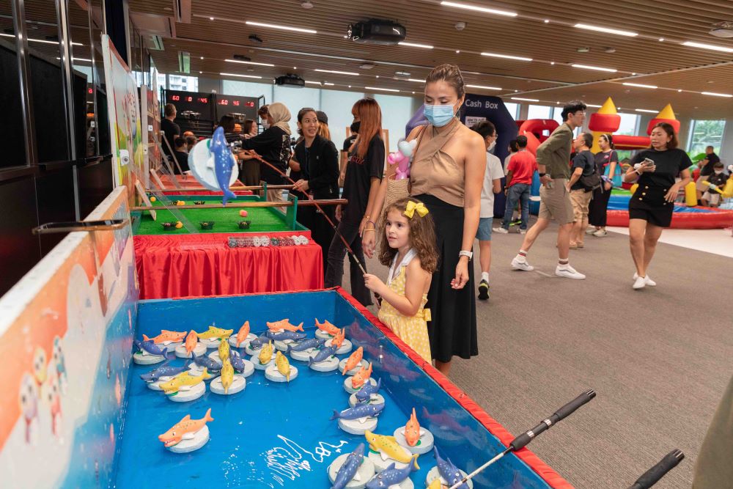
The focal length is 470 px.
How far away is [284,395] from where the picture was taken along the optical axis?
137 cm

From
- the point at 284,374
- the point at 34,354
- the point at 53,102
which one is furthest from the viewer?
the point at 53,102

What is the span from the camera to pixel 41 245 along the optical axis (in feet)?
9.14

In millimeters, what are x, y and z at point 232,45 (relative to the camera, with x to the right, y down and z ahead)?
(-2578, -3843, 9055)

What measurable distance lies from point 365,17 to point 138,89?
3.66 meters

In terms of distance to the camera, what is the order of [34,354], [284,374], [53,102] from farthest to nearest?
[53,102] > [284,374] > [34,354]

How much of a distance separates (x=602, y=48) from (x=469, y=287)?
7.87 m

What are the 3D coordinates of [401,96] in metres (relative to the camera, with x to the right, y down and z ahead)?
(1.23, -5.25, 16.66)

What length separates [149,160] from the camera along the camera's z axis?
12.3 ft

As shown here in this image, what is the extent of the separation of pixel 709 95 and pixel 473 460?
1560cm

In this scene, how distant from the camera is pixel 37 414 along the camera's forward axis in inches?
21.6

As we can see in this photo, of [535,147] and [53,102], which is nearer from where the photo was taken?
[53,102]

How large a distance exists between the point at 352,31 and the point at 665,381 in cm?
629

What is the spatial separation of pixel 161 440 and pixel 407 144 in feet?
4.42

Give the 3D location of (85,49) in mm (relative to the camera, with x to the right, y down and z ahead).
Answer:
(-5689, -3946, 9508)

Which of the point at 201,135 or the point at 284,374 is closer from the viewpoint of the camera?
the point at 284,374

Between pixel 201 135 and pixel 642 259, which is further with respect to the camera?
pixel 201 135

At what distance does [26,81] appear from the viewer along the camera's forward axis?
2305mm

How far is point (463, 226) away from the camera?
1893 mm

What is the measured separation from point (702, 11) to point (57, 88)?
7.27 metres

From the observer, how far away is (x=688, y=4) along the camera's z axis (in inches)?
226

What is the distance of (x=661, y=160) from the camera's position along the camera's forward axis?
3969mm

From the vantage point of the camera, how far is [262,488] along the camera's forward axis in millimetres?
1007
